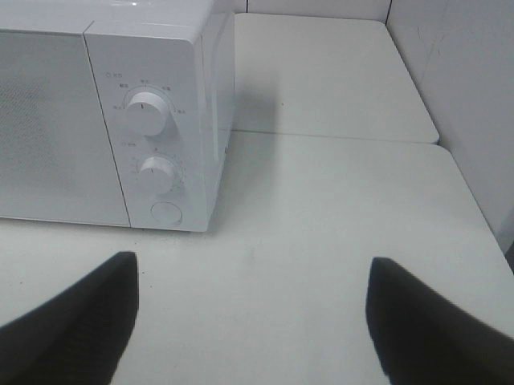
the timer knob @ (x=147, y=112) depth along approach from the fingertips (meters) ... 0.25
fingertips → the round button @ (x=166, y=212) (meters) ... 0.35
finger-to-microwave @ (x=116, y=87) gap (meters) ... 0.29
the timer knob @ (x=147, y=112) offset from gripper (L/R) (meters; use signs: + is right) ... -0.09
